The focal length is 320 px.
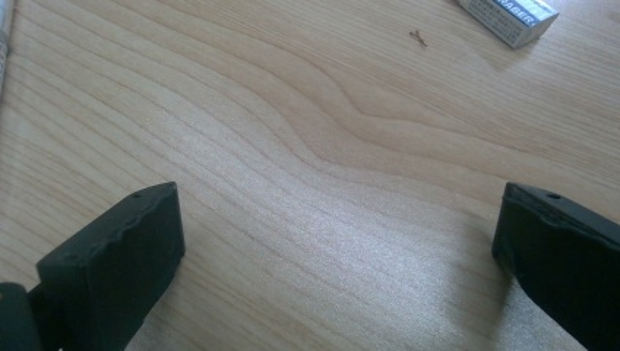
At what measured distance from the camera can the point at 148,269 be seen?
69 mm

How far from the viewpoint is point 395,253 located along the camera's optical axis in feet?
0.319

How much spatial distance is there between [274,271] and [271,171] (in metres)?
0.033

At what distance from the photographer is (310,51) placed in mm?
134

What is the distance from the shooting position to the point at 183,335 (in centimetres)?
8.7

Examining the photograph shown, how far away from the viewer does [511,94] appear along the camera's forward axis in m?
0.124

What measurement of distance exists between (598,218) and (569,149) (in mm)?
63

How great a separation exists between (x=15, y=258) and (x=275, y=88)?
101 mm

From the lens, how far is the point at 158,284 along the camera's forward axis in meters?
0.073

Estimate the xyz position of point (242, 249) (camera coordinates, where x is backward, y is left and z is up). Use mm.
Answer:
(-98, 21, -23)

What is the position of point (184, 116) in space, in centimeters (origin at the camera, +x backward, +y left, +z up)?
(-11.9, 4.7, 2.2)

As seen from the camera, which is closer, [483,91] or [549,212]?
[549,212]

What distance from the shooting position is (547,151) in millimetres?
113

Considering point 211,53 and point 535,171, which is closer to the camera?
point 535,171

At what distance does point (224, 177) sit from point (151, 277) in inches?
1.74

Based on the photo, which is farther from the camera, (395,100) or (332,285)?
(395,100)

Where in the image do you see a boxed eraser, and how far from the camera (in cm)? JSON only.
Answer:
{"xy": [506, 16], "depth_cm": 13.0}

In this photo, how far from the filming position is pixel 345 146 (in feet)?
0.373
